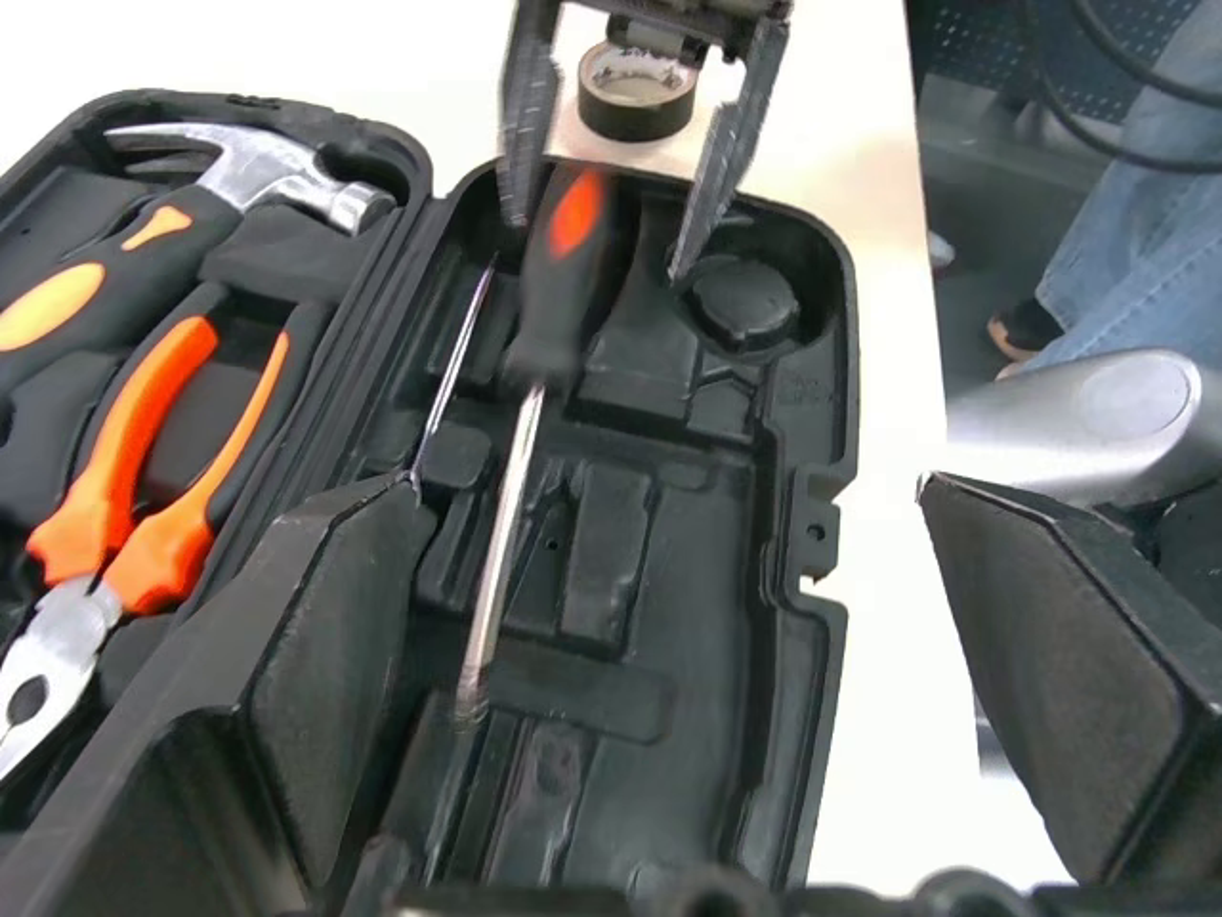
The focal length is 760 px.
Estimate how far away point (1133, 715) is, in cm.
6.2
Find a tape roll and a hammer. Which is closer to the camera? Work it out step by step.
Tape roll: at (634, 94), depth ≈ 31.3 cm
Hammer: at (107, 295), depth ≈ 22.4 cm
Comparison: 22.4 < 31.3
Answer: hammer
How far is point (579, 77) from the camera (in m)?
0.32
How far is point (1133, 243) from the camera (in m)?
1.03
